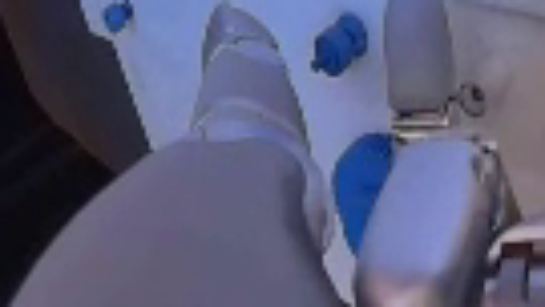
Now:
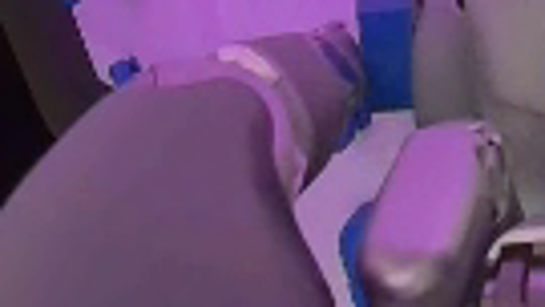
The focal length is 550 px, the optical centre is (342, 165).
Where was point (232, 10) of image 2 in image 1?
out of view
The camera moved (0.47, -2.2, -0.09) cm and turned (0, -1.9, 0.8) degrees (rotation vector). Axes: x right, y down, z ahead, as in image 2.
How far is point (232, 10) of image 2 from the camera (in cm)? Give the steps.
Match in image 1: out of view, so can't triangulate
Depth ≈ 21.8 cm
